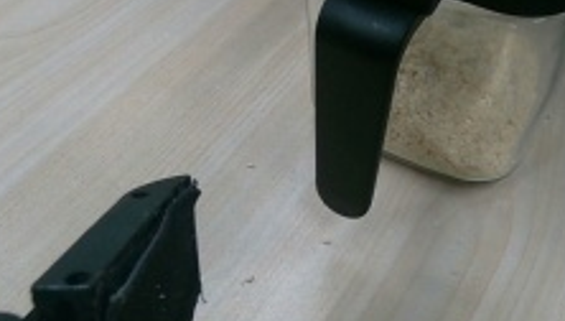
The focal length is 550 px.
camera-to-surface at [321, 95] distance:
12.2 centimetres
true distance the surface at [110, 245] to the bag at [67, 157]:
not found
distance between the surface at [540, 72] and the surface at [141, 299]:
11.1 centimetres
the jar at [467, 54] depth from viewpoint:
13.2 centimetres
